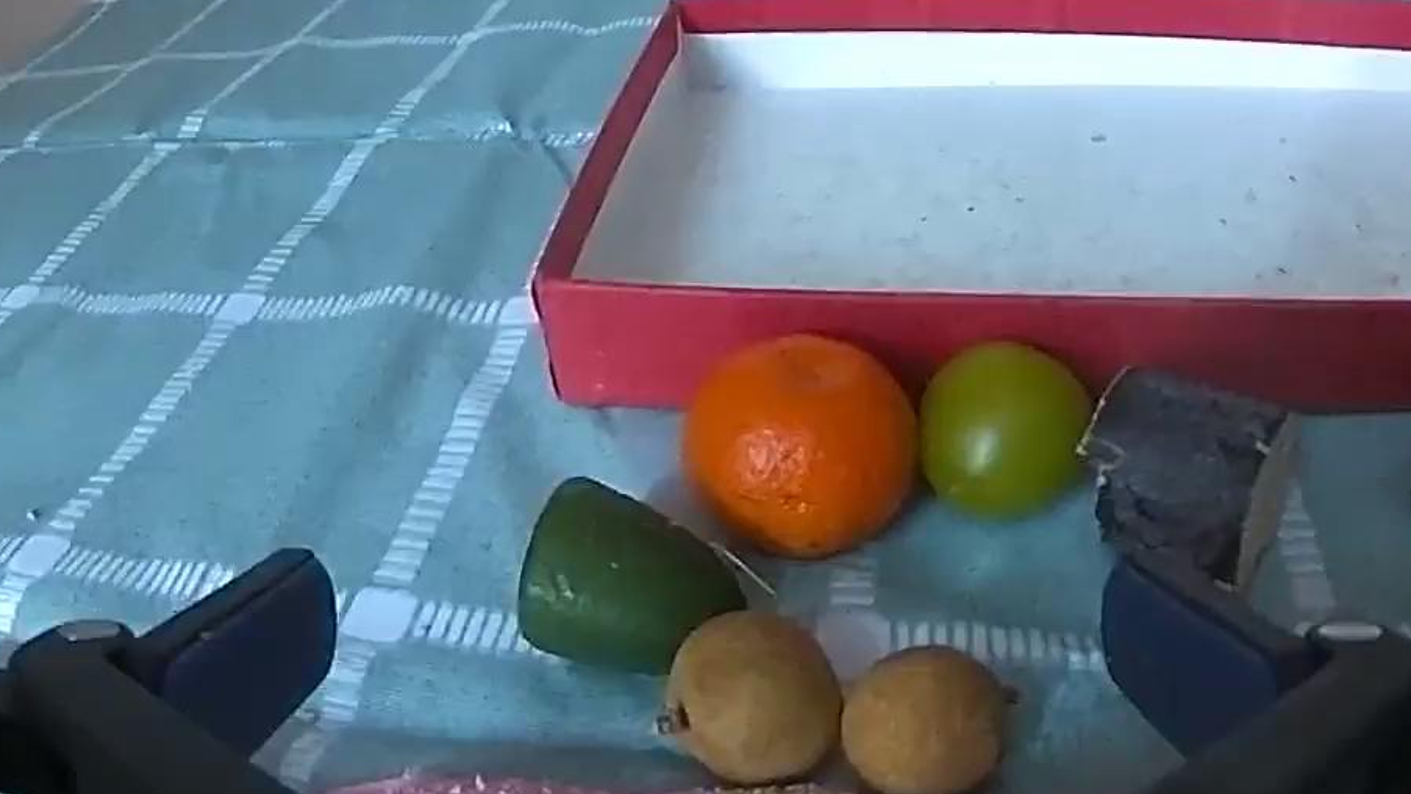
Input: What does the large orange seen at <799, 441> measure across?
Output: 41 millimeters
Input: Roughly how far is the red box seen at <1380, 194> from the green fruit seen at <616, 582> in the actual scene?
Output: 263 millimeters
